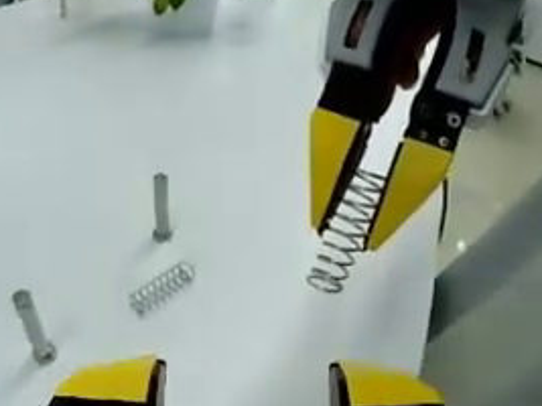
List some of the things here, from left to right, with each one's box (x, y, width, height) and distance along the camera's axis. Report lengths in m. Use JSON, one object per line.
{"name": "metal bolt", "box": [12, 290, 45, 73], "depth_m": 0.221}
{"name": "metal bolt", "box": [152, 173, 23, 71], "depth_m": 0.337}

